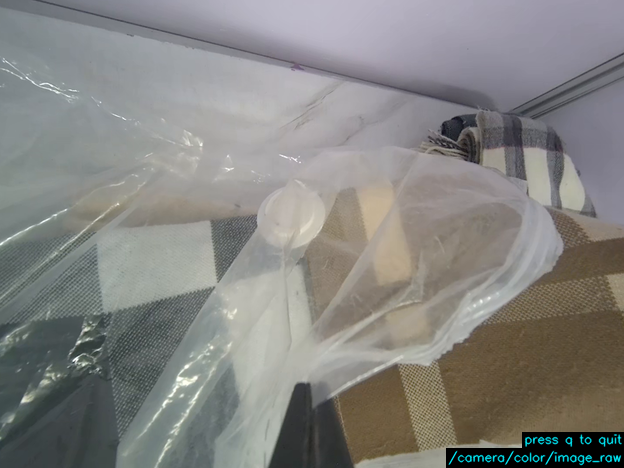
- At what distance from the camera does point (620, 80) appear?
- approx. 52.4 cm
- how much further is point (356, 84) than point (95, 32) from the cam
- approx. 13.8 cm
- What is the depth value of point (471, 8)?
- approx. 31.9 cm
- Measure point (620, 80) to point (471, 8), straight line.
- approx. 44.0 cm
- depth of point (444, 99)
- approx. 50.9 cm
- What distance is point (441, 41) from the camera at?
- approx. 36.4 cm
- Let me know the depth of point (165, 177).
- approx. 26.8 cm
